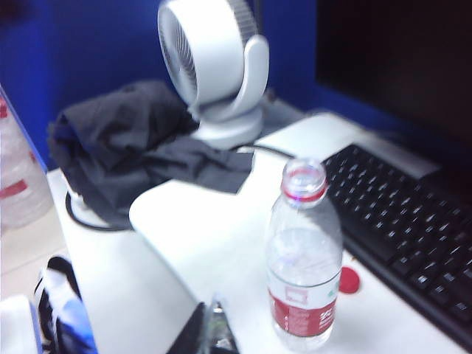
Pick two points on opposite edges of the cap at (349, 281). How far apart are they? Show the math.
Real size ~ 2.9 cm
Opposite edges: (348, 293), (352, 269)
Size in the image = sqrt((352 - 348)**2 + (293 - 269)**2) = 24 px
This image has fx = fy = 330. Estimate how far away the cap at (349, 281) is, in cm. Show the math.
Depth = focal length * real size / size in the image = 330 * 2.9 / 24 = 39.9 cm
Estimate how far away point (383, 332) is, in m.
0.36
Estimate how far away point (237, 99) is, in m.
0.65
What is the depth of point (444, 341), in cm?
34.7
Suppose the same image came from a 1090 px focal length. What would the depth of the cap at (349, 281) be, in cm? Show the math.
Depth = focal length * real size / size in the image = 1090 * 2.9 / 24 = 131.7 cm
